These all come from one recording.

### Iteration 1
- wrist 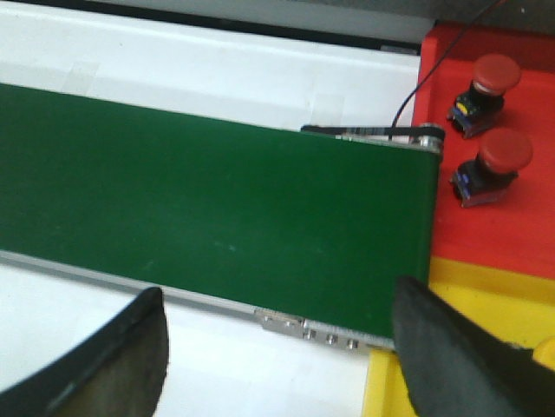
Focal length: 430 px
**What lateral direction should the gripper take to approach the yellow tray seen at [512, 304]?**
Right.

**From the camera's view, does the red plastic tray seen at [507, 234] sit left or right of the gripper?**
Right.

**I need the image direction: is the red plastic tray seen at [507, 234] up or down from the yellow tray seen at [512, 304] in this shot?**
Up.


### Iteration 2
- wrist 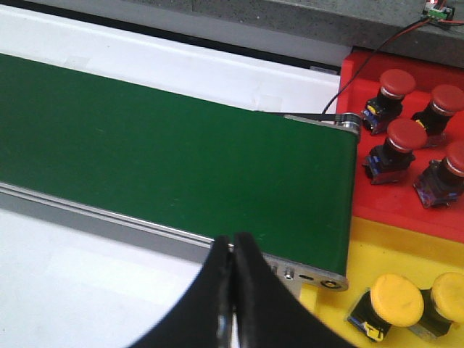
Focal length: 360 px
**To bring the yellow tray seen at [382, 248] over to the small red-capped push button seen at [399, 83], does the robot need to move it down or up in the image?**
Up.

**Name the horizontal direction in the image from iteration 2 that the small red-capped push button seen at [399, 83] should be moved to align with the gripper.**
Left.

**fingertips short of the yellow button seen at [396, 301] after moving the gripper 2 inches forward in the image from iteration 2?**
Yes.

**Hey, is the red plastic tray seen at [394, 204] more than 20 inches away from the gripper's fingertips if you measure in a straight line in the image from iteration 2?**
No.

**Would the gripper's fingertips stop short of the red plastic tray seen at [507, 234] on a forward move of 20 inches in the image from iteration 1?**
No.

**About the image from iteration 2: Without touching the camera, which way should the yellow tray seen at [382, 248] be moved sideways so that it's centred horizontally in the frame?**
Left.

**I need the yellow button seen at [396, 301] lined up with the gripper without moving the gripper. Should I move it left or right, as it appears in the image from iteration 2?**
Left.

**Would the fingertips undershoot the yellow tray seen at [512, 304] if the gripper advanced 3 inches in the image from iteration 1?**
Yes.

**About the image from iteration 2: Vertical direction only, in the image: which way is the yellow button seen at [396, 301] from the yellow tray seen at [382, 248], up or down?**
Down.

